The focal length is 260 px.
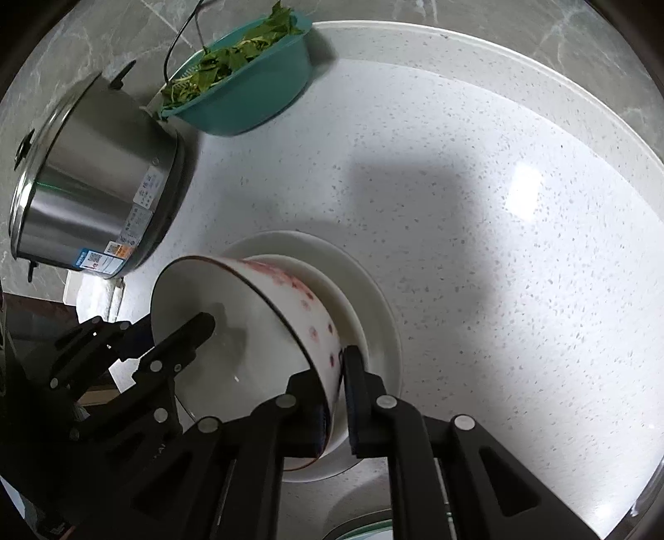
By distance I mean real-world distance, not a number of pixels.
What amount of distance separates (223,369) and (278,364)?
0.124 feet

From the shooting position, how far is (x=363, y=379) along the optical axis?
9.2cm

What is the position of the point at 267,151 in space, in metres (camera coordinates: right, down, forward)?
(-0.071, -0.147, 0.240)

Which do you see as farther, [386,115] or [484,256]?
[386,115]

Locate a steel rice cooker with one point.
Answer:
[96, 179]

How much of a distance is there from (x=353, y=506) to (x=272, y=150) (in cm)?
35.6

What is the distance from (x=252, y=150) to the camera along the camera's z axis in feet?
0.810

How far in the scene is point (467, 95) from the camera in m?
0.181

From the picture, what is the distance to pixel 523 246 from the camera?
0.156 m

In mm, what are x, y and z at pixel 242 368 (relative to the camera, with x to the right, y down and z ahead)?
(-61, 53, 159)

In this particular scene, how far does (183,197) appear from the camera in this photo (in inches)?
10.76

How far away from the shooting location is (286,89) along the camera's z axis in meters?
0.219

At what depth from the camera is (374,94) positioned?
0.212 meters

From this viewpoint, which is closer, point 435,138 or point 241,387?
point 241,387

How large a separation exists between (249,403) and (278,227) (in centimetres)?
14.8

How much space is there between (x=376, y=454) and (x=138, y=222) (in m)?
0.308

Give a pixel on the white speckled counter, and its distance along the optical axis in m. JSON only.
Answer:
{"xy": [498, 249], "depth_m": 0.163}

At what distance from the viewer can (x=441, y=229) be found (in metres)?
0.178

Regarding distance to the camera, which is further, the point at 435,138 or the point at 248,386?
the point at 435,138
